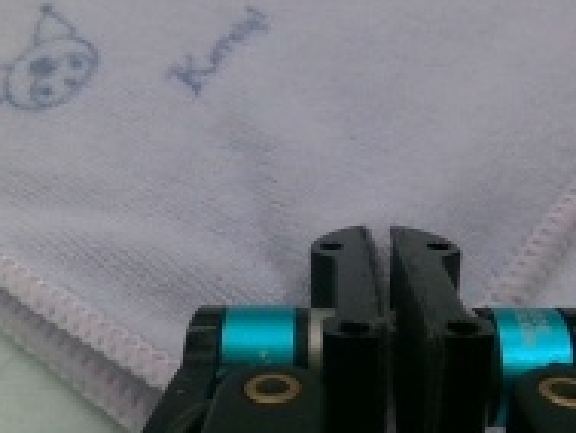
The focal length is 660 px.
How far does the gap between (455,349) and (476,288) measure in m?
0.029

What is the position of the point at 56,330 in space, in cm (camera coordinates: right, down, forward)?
(-4.1, 2.0, 11.7)

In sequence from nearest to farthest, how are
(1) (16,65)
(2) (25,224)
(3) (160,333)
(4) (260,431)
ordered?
(4) (260,431) < (3) (160,333) < (2) (25,224) < (1) (16,65)

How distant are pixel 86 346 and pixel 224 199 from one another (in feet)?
0.112

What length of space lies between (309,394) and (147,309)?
0.133ft

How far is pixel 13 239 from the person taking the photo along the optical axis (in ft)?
0.403

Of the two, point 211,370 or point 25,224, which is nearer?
point 211,370

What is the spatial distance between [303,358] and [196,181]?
0.050 metres

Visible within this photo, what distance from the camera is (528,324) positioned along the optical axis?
0.079m

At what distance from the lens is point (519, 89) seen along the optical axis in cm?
14.1

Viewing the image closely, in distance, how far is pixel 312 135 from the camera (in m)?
0.128

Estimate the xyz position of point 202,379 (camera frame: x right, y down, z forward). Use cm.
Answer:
(-1.0, 1.9, 7.7)

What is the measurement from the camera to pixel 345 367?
0.251ft

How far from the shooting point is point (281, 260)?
0.107 m

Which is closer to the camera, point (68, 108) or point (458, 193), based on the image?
point (458, 193)

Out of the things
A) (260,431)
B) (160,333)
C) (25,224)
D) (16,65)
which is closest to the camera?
(260,431)

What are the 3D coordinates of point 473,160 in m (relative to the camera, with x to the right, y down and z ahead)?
(0.034, -0.010, 0.119)

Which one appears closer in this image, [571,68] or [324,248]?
[324,248]

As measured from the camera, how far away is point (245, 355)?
0.080 m

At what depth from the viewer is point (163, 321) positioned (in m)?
0.099

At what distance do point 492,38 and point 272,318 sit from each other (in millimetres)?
95

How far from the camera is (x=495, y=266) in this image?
4.02 inches
